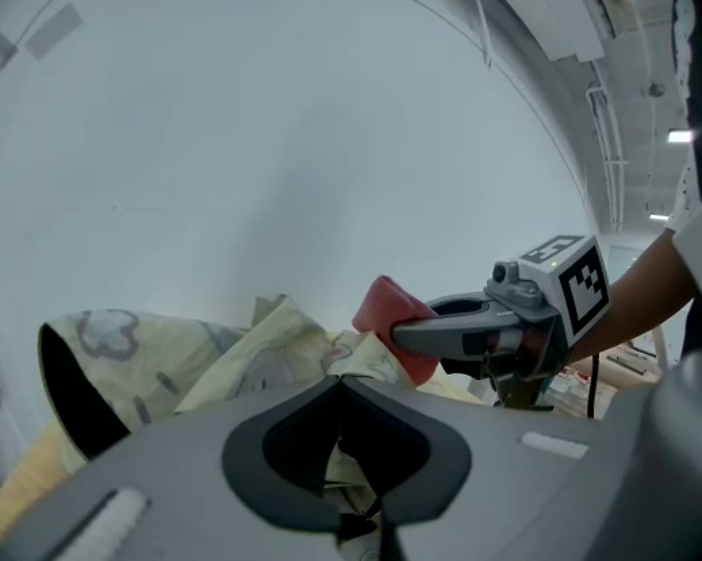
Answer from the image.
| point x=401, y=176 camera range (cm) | 52 |
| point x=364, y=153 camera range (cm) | 47 |
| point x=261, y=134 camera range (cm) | 37 |
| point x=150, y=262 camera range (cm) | 33 |
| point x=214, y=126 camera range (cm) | 32 |
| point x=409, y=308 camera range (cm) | 17 |
